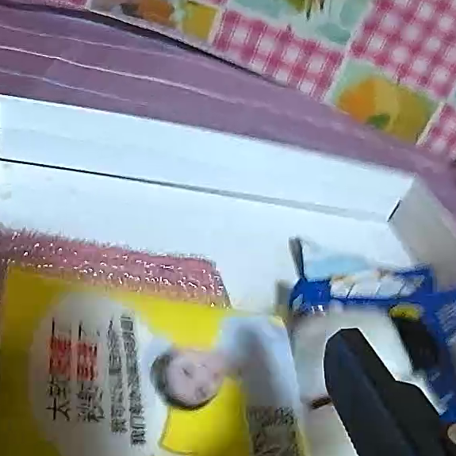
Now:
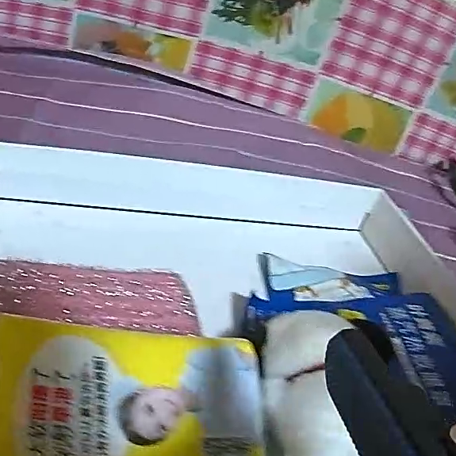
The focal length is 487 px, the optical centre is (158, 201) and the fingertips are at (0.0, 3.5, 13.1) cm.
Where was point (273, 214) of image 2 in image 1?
[302, 195]
